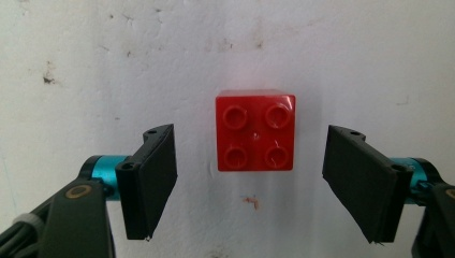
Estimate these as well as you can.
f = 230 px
depth reading for the red four-stud brick - 9.3 centimetres
the red four-stud brick aperture needed - 3.1 centimetres
